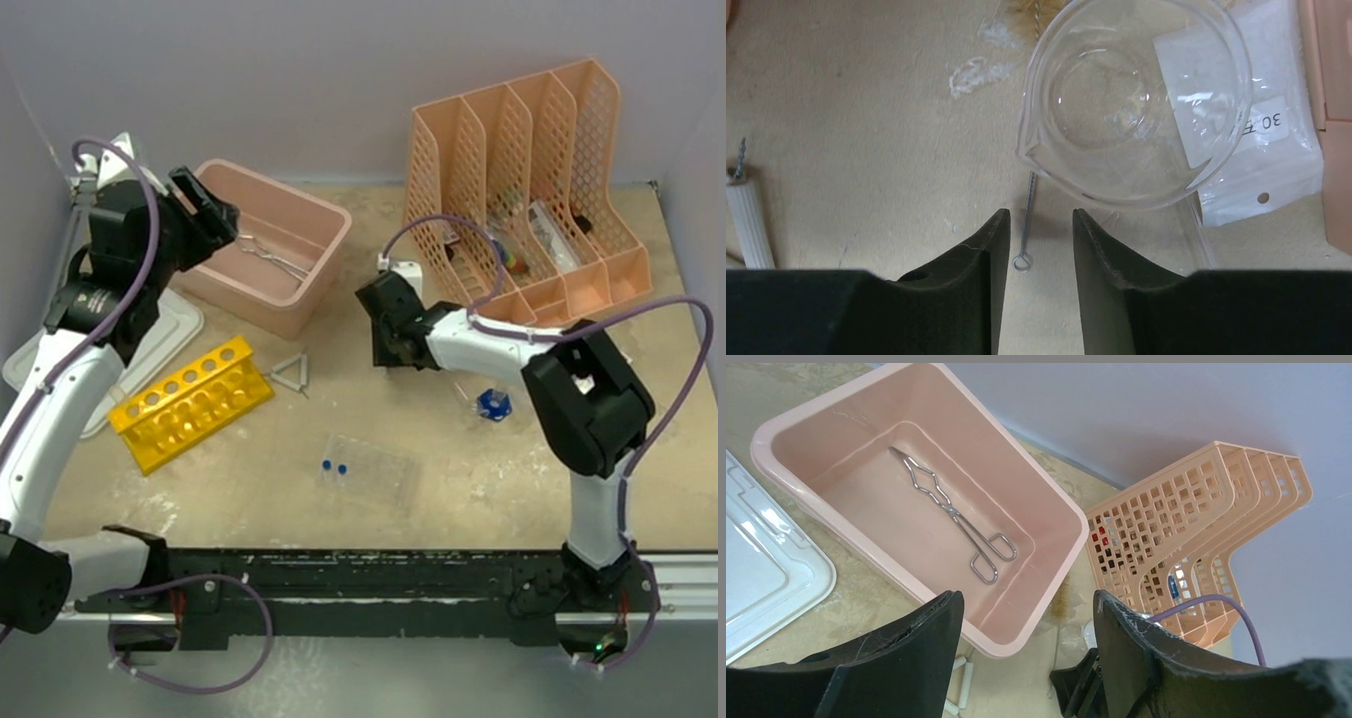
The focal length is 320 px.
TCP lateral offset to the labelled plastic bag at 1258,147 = Right 101 mm.
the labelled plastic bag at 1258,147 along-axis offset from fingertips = 23 mm.
